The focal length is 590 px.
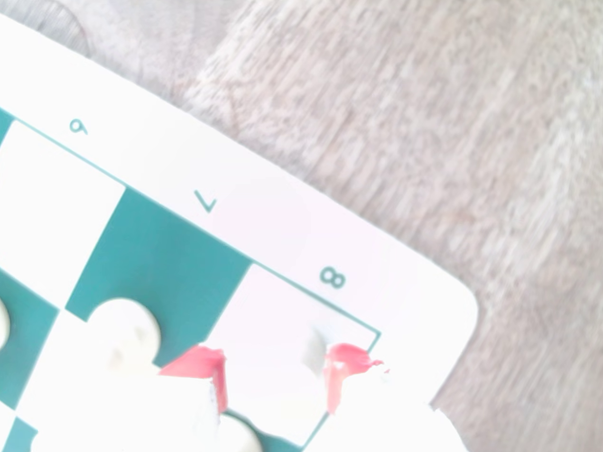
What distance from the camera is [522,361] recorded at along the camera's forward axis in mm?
150

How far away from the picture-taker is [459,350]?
14.8 cm

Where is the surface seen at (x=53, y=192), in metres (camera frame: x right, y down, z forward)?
(-0.063, -0.009, 0.139)

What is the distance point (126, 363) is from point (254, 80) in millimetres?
77

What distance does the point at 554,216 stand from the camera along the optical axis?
148 millimetres

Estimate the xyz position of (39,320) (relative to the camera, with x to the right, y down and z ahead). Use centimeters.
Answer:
(-6.9, 2.5, 14.1)

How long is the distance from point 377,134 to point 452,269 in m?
0.040

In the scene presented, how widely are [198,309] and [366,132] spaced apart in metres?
0.061

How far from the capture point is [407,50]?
14.3 cm

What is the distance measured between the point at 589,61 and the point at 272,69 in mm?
93

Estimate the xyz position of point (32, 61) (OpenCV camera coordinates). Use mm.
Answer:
(-71, -45, 136)

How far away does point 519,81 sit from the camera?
0.145 meters

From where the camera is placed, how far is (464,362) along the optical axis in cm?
14.9

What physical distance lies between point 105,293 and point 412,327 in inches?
3.10

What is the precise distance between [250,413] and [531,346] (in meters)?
0.079

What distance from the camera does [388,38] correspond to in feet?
0.466

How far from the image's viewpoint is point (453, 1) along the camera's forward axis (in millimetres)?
142

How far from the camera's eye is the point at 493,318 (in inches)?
5.85
